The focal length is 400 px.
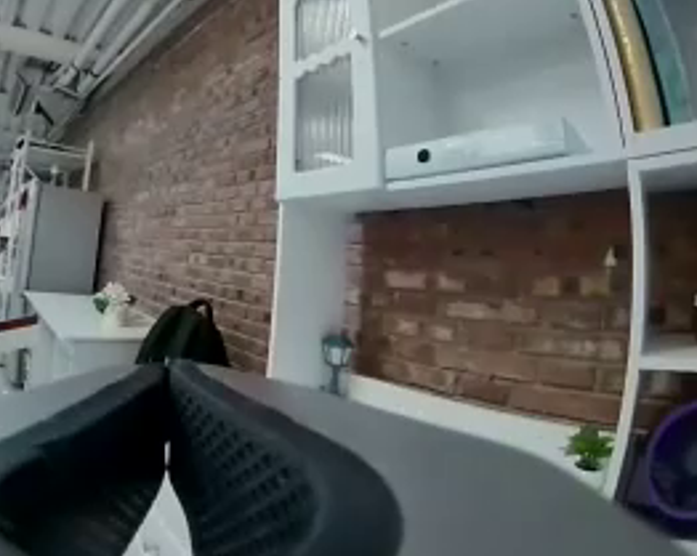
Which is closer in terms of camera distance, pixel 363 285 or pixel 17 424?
pixel 17 424

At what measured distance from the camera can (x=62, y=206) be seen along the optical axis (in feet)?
7.853

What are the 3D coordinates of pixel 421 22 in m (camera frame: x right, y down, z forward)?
(0.180, -0.481, 0.741)

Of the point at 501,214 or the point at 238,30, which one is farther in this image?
the point at 238,30

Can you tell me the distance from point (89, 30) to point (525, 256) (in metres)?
3.427

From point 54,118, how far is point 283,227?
3.724 metres

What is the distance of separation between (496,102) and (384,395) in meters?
0.735

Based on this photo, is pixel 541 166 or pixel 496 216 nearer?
pixel 541 166

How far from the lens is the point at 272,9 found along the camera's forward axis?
147.8 cm

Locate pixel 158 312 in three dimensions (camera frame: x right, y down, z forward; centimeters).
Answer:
(-99.1, 22.7, 206.4)

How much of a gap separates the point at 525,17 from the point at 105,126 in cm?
327.6

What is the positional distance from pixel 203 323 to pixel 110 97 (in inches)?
104.62

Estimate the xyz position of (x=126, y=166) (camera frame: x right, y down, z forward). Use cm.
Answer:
(-151.2, -74.4, 244.8)

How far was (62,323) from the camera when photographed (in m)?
1.547

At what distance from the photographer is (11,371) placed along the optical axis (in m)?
2.278

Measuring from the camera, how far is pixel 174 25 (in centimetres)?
203.0

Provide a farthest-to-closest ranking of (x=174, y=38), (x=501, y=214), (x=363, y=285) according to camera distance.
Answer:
(x=174, y=38) > (x=363, y=285) > (x=501, y=214)

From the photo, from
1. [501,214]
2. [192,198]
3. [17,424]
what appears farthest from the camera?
[192,198]

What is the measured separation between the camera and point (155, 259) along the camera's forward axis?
6.931 feet

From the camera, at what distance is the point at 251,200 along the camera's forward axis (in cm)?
158.6

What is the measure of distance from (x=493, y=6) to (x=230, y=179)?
1273 mm

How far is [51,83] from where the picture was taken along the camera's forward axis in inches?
107.19

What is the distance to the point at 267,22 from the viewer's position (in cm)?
150.4
